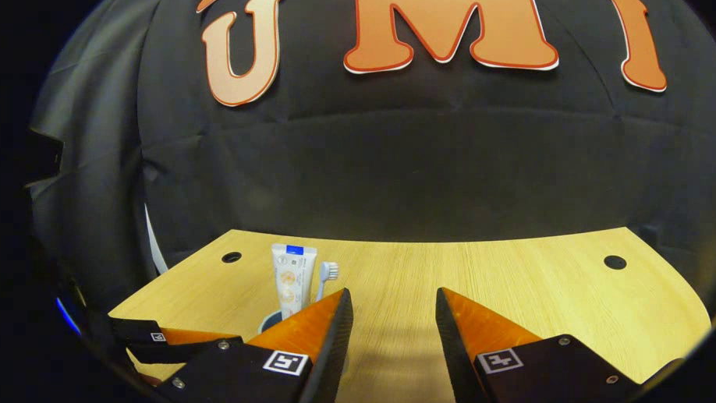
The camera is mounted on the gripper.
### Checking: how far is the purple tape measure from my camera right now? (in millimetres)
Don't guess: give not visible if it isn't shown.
not visible

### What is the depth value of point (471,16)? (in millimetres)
246 mm

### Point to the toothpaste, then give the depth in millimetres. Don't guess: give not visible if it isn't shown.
(292,277), 237 mm

